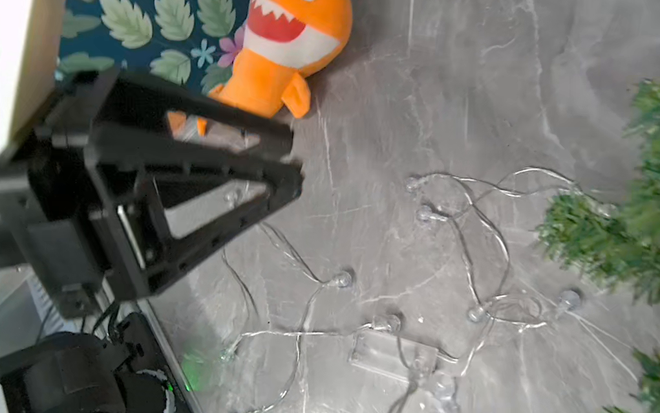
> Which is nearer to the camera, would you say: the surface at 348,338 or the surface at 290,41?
the surface at 348,338
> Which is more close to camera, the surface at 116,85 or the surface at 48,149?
the surface at 48,149
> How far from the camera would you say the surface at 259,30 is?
around 48.1 centimetres
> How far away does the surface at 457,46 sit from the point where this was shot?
around 49.2 centimetres
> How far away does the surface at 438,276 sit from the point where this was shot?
around 40.4 centimetres
